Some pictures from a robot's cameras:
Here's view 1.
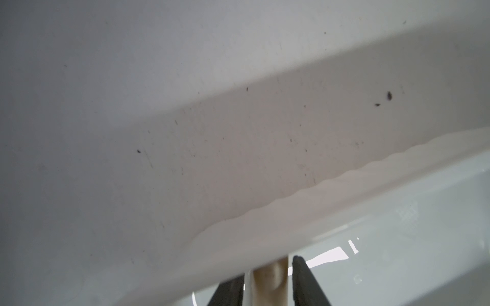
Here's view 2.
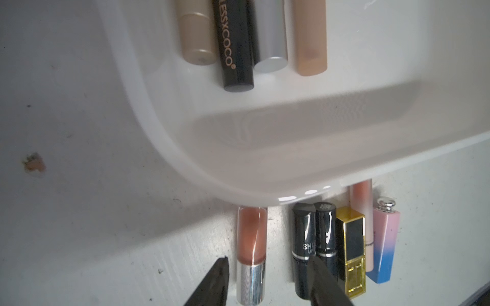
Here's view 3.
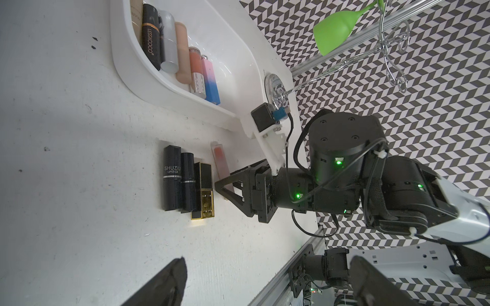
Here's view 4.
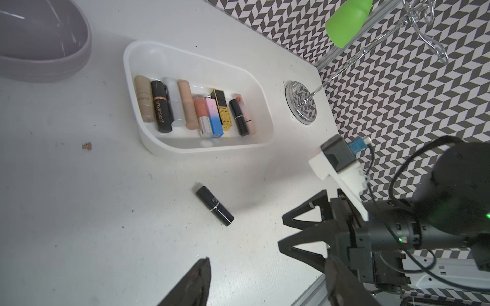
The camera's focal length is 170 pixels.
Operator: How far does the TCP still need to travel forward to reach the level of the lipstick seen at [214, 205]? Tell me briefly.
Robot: 171 mm in the pointing direction.
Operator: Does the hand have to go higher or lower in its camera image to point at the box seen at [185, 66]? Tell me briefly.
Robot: Up, in its own frame.
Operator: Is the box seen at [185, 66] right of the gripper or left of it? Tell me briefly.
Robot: Left, judging by the image.
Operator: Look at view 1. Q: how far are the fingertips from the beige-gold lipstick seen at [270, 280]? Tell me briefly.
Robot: Something like 10 mm.
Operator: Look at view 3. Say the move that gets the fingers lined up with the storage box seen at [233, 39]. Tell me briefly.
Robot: Jog 49 mm to the left and 141 mm up.
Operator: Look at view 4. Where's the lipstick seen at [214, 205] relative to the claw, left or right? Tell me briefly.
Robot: My answer: left.
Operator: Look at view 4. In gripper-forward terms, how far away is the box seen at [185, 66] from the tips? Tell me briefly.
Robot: About 290 mm, forward only.
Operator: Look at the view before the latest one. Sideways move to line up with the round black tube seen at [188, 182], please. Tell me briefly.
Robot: It comes to 98 mm to the left.
